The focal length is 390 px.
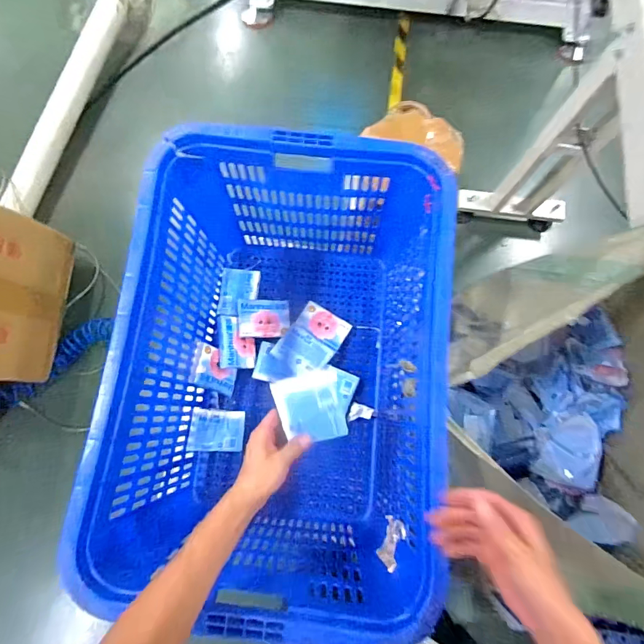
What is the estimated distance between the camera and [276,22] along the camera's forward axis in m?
2.298

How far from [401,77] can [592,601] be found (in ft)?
7.911

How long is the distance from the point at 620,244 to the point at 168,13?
2570 mm

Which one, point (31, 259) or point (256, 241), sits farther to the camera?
point (31, 259)

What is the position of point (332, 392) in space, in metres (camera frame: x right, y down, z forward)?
(0.014, 0.097, 0.535)

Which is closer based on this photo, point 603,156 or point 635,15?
point 635,15

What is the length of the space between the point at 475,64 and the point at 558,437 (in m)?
2.252

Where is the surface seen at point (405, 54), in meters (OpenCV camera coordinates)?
(0.472, -1.516, 2.199)

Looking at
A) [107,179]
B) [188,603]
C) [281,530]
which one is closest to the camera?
[188,603]

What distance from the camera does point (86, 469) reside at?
0.542m

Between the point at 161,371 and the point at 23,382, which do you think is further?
the point at 23,382

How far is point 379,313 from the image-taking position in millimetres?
976

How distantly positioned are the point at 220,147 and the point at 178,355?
402 mm

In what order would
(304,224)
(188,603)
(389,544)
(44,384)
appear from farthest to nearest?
(44,384) > (304,224) > (389,544) > (188,603)

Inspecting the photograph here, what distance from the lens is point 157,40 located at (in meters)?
2.154

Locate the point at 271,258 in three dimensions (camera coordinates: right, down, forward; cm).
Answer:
(-13.4, -17.0, 104.0)

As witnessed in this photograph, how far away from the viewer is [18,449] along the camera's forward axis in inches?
62.84

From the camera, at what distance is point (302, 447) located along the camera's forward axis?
1.859 feet

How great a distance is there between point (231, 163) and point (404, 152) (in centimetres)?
32.5

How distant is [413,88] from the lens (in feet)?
7.102

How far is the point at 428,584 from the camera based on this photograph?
500 mm

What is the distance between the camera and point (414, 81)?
2171 mm

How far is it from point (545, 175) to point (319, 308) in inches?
48.15
